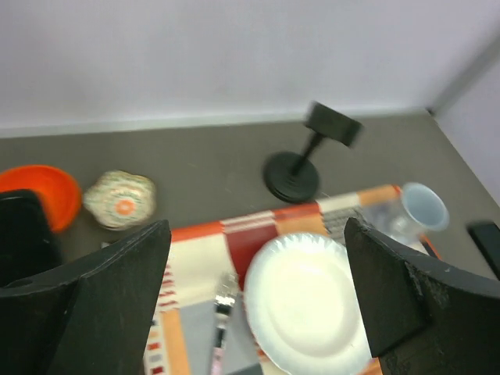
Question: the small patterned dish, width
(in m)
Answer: about 0.100 meters

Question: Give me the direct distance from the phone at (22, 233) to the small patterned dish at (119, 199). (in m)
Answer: about 0.180 meters

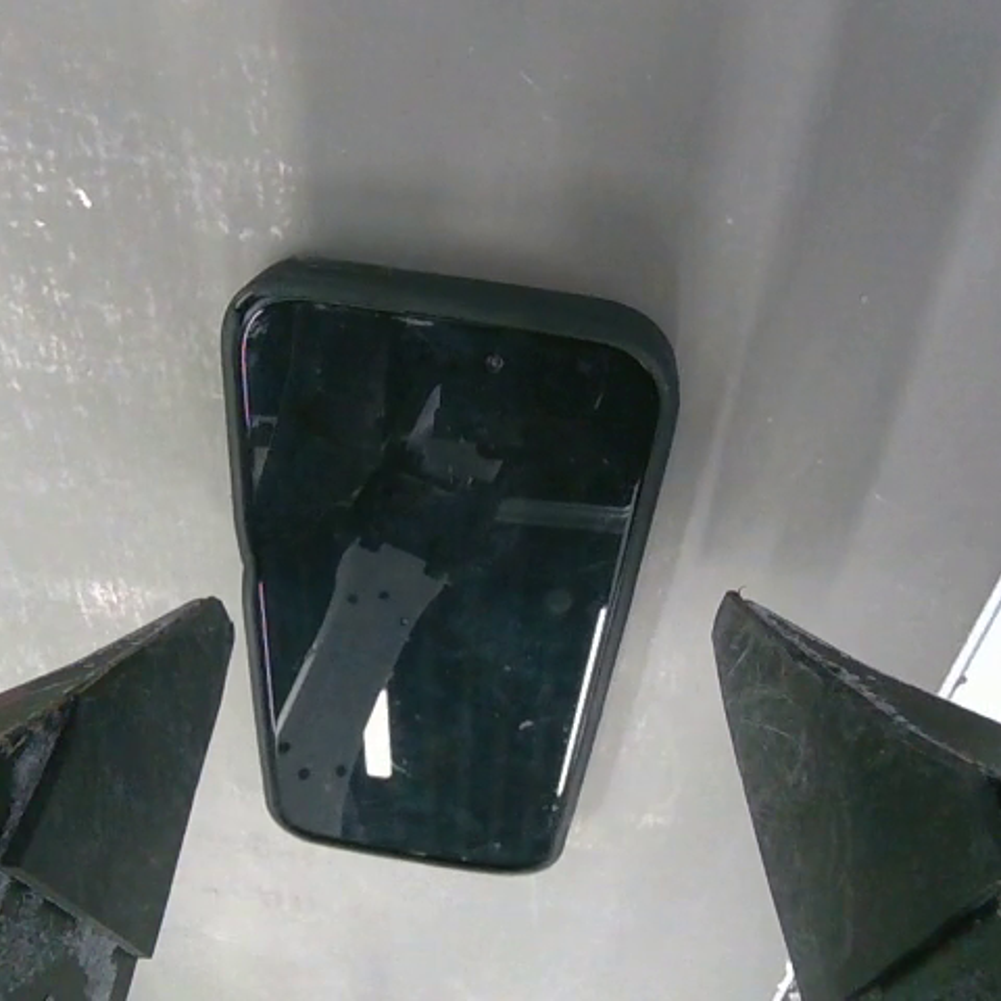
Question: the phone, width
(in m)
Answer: about 0.075 meters

